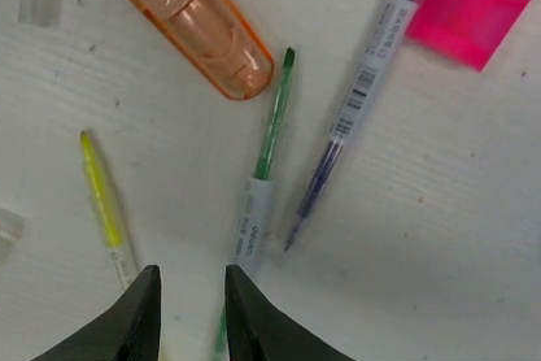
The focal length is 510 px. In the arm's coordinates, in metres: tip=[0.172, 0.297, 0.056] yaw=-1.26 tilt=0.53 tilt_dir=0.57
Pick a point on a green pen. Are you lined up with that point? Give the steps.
Green pen: at (253, 224)
Where the gripper would land: (214, 207)
Gap right in the image ≈ 0.016 m
Gap up in the image ≈ -0.004 m
Image right, in the arm's axes = (cos(yaw), sin(yaw)) = (cos(-1.26), sin(-1.26)) = (0.306, -0.952)
Image up, in the arm's axes = (-sin(yaw), cos(yaw)) = (0.952, 0.306)
Move = gap right × image right + gap up × image up = 0.016 × (0.306, -0.952) + (-0.004) × (0.952, 0.306) = (0.001, -0.016) m
Target = tip + move = (0.172, 0.297) + (0.001, -0.016) = (0.173, 0.281) m
Length of the move = √(0.001² + (-0.016)²) = 0.016 m
Lined up (within 0.02 m)? 0.016 < 0.02, so yes
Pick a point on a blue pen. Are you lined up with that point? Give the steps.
Blue pen: at (397, 16)
Where the gripper would land: (214, 207)
Gap right in the image ≈ 0.058 m
Gap up in the image ≈ 0.069 m
Image right, in the arm's axes = (cos(yaw), sin(yaw)) = (cos(-1.26), sin(-1.26)) = (0.306, -0.952)
Image up, in the arm's axes = (-sin(yaw), cos(yaw)) = (0.952, 0.306)
Move = gap right × image right + gap up × image up = 0.058 × (0.306, -0.952) + 0.069 × (0.952, 0.306) = (0.083, -0.034) m
Target = tip + move = (0.172, 0.297) + (0.083, -0.034) = (0.255, 0.263) m
Length of the move = √(0.083² + (-0.034)²) = 0.090 m
Lined up (within 0.02 m)? 0.090 ≥ 0.02, so no
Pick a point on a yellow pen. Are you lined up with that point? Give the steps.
Yellow pen: at (105, 205)
Where the gripper would land: (214, 207)
Gap right in the image ≈ -0.041 m
Gap up in the image ≈ 0.000 m
Image right, in the arm's axes = (cos(yaw), sin(yaw)) = (cos(-1.26), sin(-1.26)) = (0.306, -0.952)
Image up, in the arm's axes = (-sin(yaw), cos(yaw)) = (0.952, 0.306)
Move = gap right × image right + gap up × image up = -0.041 × (0.306, -0.952) + 0.000 × (0.952, 0.306) = (-0.013, 0.039) m
Target = tip + move = (0.172, 0.297) + (-0.013, 0.039) = (0.159, 0.336) m
Length of the move = √((-0.013)² + 0.039²) = 0.041 m
Lined up (within 0.02 m)? 0.041 ≥ 0.02, so no
